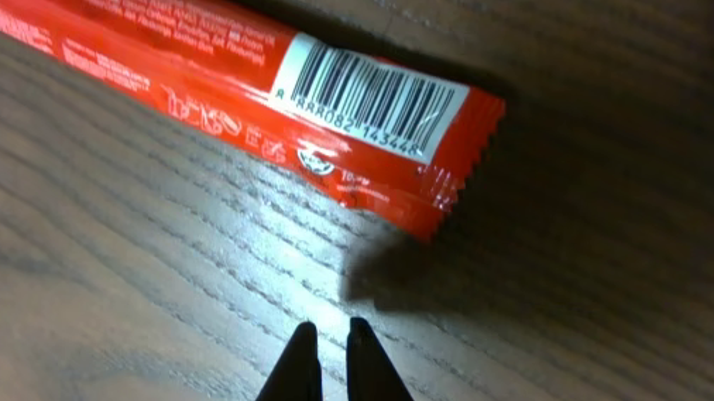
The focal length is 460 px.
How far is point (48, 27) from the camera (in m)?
0.096
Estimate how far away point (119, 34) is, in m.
0.090
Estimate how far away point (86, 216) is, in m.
0.122
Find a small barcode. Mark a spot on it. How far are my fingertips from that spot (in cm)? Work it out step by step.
Where the fingertips would meet: pixel (323, 361), depth ≈ 9.5 cm
Small barcode: pixel (390, 105), depth ≈ 8.1 cm
Ahead = object depth - fingertip depth = 8.1 - 9.5 = -1.4 cm
Right of the fingertips ≈ 1.2 cm
Down from the fingertips ≈ -5.0 cm
Total distance = √(ahead² + right² + down²) = √((-1.4)² + 1.2² + (-5.0)²) = 5.3 cm
